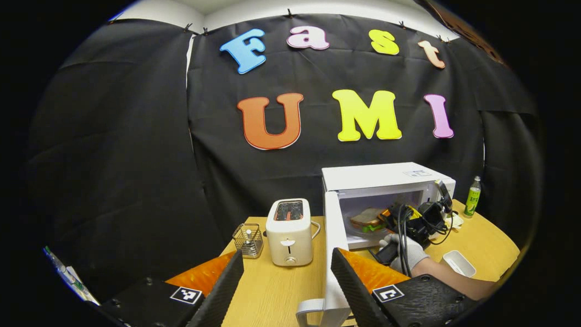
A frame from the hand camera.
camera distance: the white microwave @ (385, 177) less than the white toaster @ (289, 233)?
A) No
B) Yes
A

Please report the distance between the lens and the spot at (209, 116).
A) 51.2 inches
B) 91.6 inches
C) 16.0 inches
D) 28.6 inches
D

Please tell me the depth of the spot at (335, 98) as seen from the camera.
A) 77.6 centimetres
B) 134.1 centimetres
A

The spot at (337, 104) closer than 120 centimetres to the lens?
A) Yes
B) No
A

